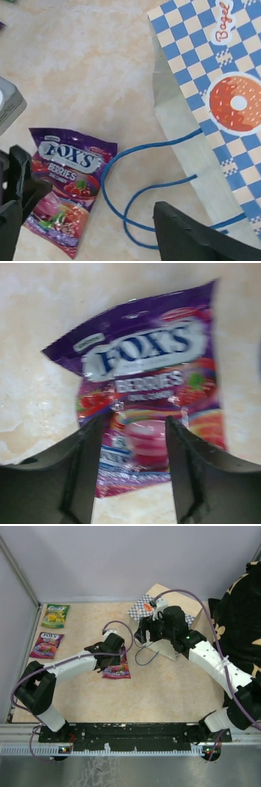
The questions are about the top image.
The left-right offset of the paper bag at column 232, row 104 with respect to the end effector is 11.5cm to the right.
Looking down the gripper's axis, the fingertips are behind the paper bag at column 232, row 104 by 9.6cm.
